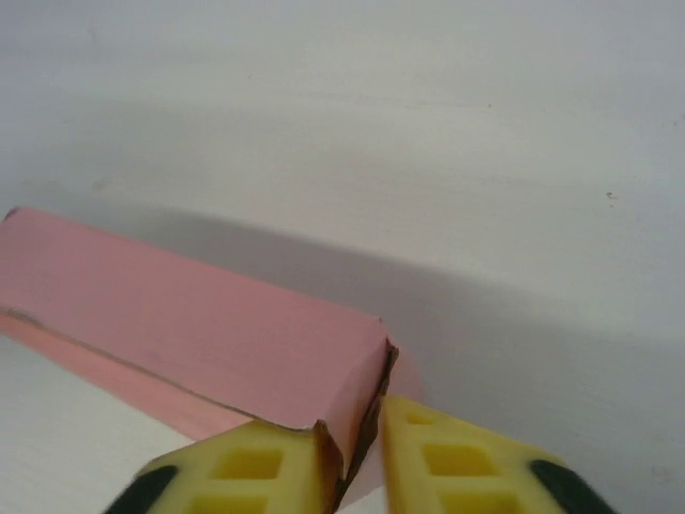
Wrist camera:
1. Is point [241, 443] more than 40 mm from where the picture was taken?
yes
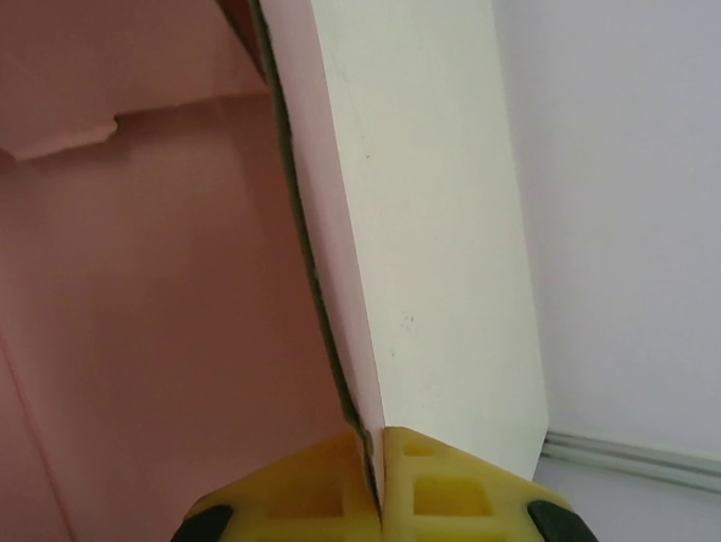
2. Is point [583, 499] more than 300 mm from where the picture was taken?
yes
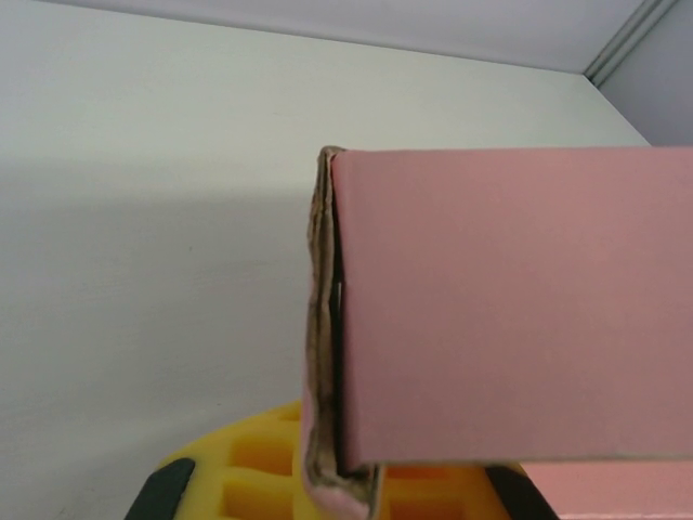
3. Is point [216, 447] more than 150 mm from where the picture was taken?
no
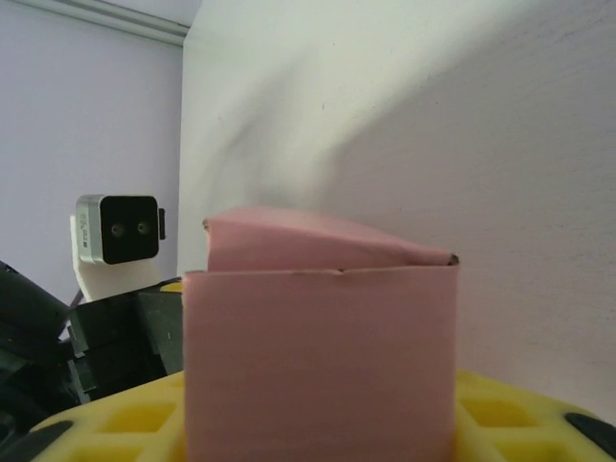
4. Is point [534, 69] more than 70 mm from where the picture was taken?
yes
